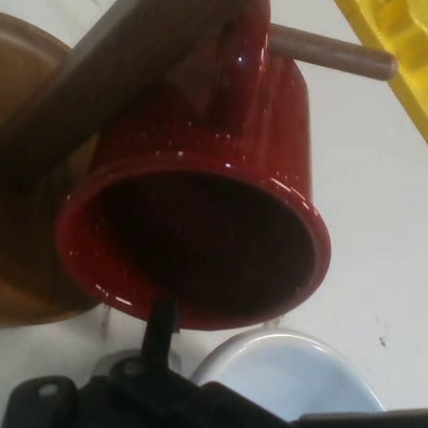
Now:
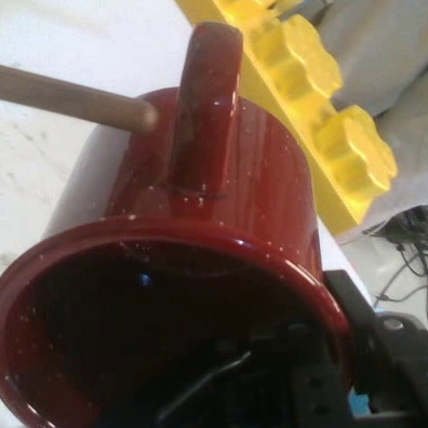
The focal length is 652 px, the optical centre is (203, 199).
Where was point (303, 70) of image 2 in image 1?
[426, 39]
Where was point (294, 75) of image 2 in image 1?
[416, 44]
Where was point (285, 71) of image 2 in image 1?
[408, 41]
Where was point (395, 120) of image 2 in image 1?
out of view
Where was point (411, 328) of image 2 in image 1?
on the gripper
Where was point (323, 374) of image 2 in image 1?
on the gripper
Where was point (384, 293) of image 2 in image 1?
out of view
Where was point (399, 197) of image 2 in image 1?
out of view
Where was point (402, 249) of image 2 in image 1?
out of view
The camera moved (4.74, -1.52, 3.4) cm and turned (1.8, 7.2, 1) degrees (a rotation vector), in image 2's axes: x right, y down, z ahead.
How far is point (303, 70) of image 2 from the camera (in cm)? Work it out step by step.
Same point in image 1: (426, 39)
Lens distortion: small
Without the rotation = (426, 39) rotated by (-1.8, -7.2, -1) degrees = (334, 63)
Disparity in x = 334 - 303 = 31 px
Pixels from centre = 334 - 203 = 131 px
Depth = (focal length · move right - pixels from centre · move ahead) / disparity = (652 · 4.74 - 131 · 3.4) / 31 = (3090.48 - 445.4) / 31 = 2645.08 / 31 = 85.3 cm
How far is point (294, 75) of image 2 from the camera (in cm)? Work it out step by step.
Same point in image 1: (416, 44)
Lens distortion: small
Without the rotation = (416, 44) rotated by (-1.8, -7.2, -1) degrees = (325, 67)
Disparity in x = 325 - 294 = 31 px
Pixels from centre = 325 - 203 = 122 px
Depth = (focal length · move right - pixels from centre · move ahead) / disparity = (652 · 4.74 - 122 · 3.4) / 31 = (3090.48 - 414.8) / 31 = 2675.68 / 31 = 86.3 cm
